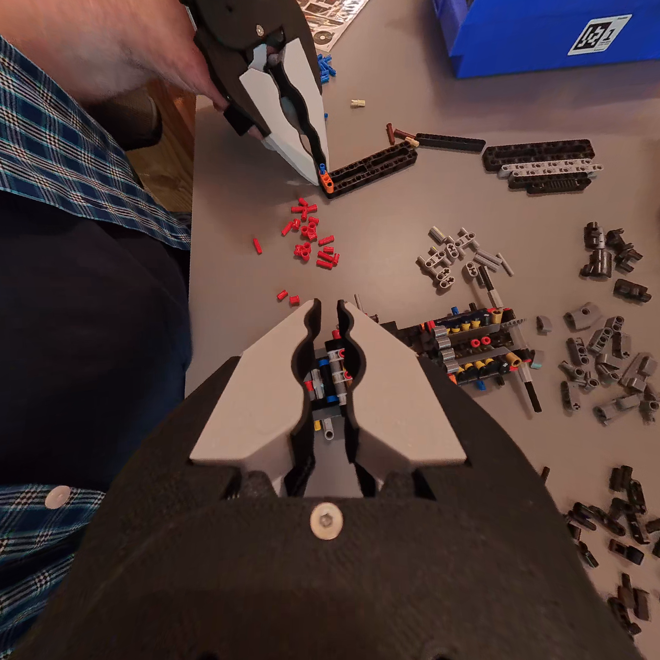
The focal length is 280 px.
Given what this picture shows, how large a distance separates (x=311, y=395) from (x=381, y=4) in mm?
503

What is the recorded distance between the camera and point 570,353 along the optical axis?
231mm

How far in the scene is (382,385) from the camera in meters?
0.08

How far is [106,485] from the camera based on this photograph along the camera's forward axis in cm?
18.2

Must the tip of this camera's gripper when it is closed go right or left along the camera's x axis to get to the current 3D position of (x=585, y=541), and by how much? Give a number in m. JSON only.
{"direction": "right", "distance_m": 0.180}

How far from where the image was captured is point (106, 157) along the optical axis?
23.8 centimetres

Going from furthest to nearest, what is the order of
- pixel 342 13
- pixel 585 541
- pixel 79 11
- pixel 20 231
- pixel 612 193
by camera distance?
1. pixel 342 13
2. pixel 612 193
3. pixel 79 11
4. pixel 585 541
5. pixel 20 231

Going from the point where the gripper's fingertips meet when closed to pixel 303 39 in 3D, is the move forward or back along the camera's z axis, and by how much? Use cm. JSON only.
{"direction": "forward", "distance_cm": 7.4}

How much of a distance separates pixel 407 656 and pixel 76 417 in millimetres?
206

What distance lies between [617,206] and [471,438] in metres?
0.35

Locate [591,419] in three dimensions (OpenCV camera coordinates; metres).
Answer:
(0.205, 0.071, 0.217)

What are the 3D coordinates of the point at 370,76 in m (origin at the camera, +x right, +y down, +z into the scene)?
(0.048, -0.301, 0.329)

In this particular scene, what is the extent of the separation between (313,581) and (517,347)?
0.23 meters

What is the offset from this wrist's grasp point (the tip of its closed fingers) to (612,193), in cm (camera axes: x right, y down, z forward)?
(27.6, -11.9, 11.9)

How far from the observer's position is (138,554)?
4.5cm

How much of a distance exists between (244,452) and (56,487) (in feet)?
0.56

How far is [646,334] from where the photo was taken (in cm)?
23.4

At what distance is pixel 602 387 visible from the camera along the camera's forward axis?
0.733ft

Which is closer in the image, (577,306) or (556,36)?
(577,306)

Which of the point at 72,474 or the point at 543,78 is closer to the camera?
the point at 72,474

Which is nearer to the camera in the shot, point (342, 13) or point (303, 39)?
point (303, 39)

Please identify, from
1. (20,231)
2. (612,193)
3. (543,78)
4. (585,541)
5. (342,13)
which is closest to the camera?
(20,231)

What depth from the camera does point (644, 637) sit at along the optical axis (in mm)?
180

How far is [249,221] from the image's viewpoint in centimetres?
28.1

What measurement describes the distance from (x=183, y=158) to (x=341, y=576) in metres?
0.81

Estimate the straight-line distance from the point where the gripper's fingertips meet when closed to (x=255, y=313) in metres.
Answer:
0.12

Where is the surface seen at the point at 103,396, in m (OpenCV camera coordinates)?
(-0.146, 0.043, 0.179)
